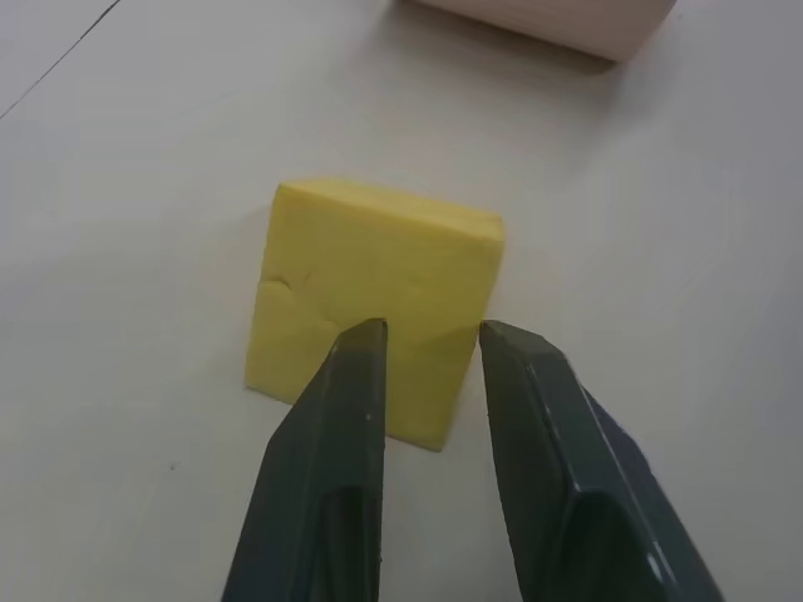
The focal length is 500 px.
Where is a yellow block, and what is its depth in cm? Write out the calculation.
Location: (355, 253)
Opposite edges: (261, 276), (475, 335)
Size in the image = √((475 - 261)² + (335 - 276)²) = 222 px
Real size ≈ 4.7 cm
Depth = focal length × real size / size in the image = 500 × 4.7 / 222 = 10.6 cm
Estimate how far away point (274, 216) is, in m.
0.102
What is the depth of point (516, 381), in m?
0.074
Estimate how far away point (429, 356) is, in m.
0.100
